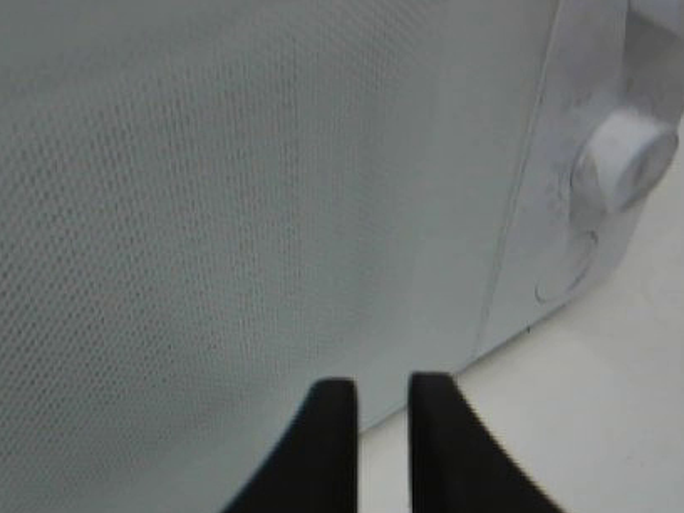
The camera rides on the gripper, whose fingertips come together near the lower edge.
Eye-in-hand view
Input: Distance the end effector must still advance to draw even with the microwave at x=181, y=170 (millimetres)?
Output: 67 mm
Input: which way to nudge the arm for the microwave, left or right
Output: Left
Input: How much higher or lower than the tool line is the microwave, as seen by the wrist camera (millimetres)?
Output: Up by 34 mm
